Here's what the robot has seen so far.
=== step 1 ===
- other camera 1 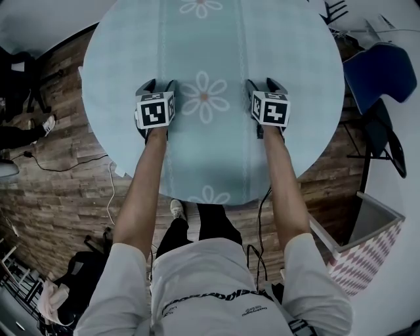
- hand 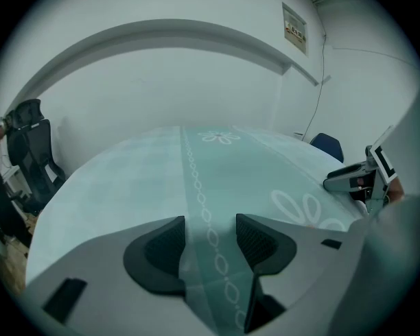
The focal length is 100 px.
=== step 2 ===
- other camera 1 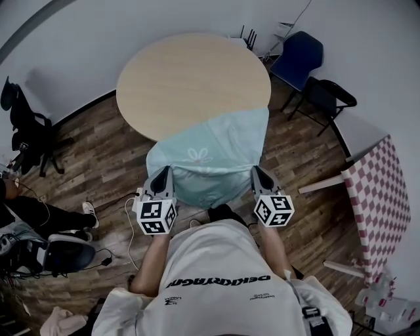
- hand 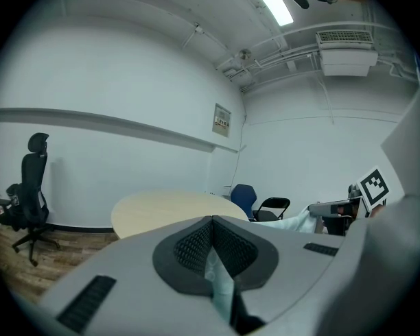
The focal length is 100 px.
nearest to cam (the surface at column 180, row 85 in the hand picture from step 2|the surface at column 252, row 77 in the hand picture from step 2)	The surface at column 180, row 85 in the hand picture from step 2.
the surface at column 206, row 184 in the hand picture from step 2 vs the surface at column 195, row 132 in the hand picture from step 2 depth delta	17.9 in.
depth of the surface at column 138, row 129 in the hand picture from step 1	27.4 in.
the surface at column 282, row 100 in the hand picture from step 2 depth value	60.0 in.
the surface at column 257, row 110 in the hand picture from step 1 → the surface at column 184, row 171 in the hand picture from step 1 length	42.1 in.
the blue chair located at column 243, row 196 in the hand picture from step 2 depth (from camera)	64.1 in.
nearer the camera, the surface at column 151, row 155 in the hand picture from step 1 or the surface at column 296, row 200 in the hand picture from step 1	The surface at column 296, row 200 in the hand picture from step 1.
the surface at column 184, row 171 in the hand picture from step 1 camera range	7.0 in.
